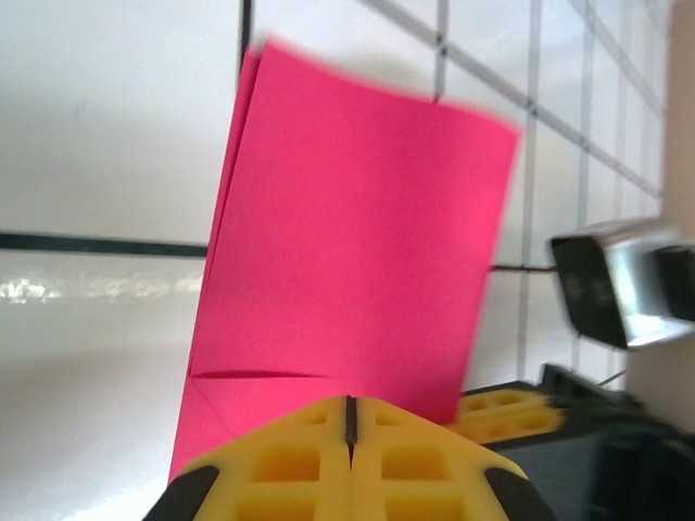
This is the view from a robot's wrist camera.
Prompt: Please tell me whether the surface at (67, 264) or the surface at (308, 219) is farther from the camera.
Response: The surface at (308, 219).

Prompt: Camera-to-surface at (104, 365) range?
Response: Approx. 0.103 m.

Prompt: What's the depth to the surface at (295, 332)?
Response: Approx. 0.141 m.

